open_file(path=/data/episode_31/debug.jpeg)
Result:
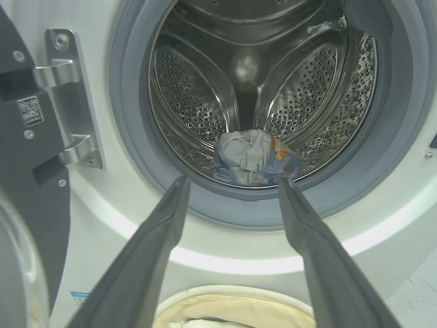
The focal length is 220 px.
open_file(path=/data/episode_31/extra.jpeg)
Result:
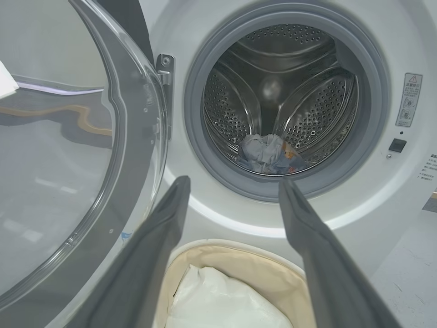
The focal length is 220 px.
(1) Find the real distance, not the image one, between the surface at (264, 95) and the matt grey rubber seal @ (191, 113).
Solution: My estimate is 34.7 cm.
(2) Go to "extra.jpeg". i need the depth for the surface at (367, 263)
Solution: Around 42.3 cm.
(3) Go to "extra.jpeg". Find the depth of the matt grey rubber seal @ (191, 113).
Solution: It's about 34.5 cm away.
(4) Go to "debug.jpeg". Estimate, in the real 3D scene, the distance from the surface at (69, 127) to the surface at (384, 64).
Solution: About 31.9 cm apart.
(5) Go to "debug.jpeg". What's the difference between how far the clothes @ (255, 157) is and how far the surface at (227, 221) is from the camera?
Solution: by 7.6 cm
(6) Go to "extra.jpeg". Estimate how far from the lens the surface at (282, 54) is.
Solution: Looks like 56.9 cm.
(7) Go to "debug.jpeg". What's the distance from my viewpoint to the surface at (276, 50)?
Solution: About 46.3 cm.
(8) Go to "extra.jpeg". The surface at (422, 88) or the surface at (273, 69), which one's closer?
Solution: That would be the surface at (422, 88).
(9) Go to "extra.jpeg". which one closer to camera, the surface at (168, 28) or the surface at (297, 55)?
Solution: The surface at (168, 28).
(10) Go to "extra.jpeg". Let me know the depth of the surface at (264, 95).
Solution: 62.1 cm or so.
